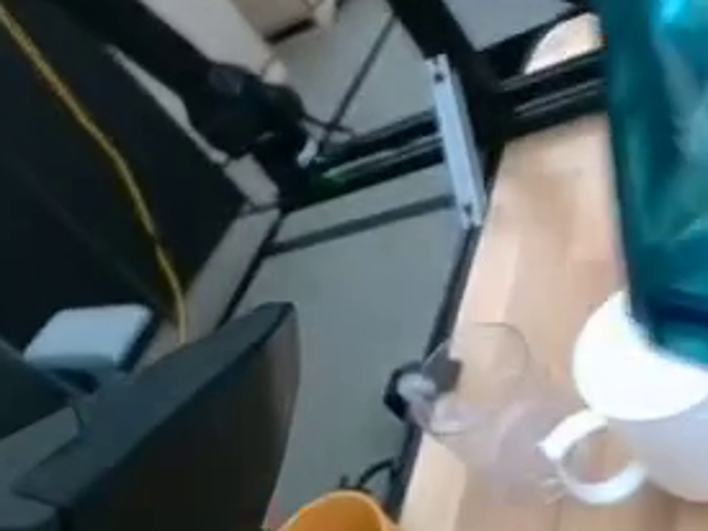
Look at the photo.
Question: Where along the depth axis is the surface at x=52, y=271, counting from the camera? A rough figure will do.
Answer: The surface at x=52, y=271 sits about 256cm away.

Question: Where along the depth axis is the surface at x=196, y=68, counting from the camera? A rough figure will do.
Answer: The surface at x=196, y=68 sits about 80cm away.

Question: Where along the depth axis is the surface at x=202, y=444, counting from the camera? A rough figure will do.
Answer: The surface at x=202, y=444 sits about 8cm away.

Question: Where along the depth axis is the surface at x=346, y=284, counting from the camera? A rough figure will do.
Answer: The surface at x=346, y=284 sits about 244cm away.

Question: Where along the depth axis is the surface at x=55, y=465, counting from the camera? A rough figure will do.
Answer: The surface at x=55, y=465 sits about 7cm away.

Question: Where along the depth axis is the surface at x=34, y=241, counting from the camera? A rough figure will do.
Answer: The surface at x=34, y=241 sits about 252cm away.

